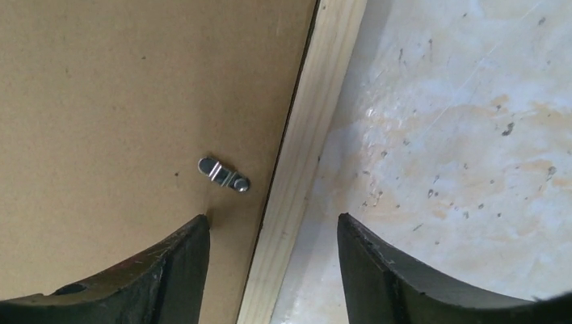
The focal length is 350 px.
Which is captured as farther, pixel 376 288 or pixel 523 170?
pixel 523 170

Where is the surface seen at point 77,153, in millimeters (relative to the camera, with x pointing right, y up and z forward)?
(-87, 4, 143)

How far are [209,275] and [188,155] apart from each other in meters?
0.06

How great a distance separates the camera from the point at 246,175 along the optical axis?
0.15m

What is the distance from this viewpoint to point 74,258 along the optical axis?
0.16 metres

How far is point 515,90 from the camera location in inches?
5.56

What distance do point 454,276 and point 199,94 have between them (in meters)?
0.15

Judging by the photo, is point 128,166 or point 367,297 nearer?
point 367,297

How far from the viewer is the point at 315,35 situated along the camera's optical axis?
0.413 ft

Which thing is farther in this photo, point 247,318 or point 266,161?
point 247,318

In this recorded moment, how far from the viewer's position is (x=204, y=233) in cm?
13.1

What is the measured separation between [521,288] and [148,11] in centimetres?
21.1

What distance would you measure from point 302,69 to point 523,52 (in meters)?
0.09

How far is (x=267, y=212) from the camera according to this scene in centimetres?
14.9

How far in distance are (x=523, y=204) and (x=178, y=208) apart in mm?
156

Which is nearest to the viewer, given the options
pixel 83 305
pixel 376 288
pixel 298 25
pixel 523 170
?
pixel 83 305

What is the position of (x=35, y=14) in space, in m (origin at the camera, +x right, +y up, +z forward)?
(-0.091, 0.053, 0.126)

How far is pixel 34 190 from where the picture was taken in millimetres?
149

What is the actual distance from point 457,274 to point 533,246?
3.7cm

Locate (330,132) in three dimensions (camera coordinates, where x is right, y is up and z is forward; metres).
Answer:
(0.019, 0.012, 0.148)

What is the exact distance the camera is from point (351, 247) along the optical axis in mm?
118

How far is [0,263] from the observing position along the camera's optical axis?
162 millimetres

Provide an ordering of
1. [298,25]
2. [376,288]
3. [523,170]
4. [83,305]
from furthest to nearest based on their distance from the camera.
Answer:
1. [523,170]
2. [298,25]
3. [376,288]
4. [83,305]
